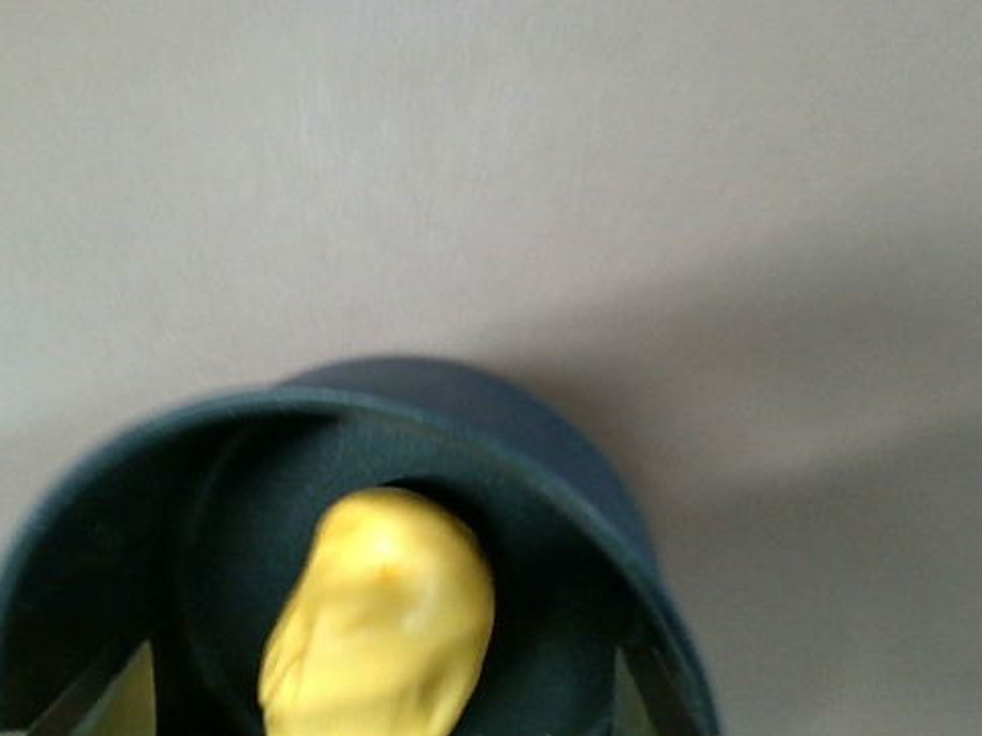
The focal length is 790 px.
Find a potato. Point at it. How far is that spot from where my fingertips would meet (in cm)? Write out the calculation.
Where the fingertips would meet: at (392, 663), depth ≈ 16.4 cm
Potato: at (379, 645), depth ≈ 18.8 cm
Ahead = object depth - fingertip depth = 18.8 - 16.4 = 2.4 cm
Right of the fingertips ≈ -0.5 cm
Down from the fingertips ≈ 0.4 cm
Distance = √(ahead² + right² + down²) = √(2.4² + (-0.5)² + 0.4²) = 2.5 cm
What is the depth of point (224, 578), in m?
0.231
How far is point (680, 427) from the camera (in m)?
0.231
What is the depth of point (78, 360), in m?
0.266
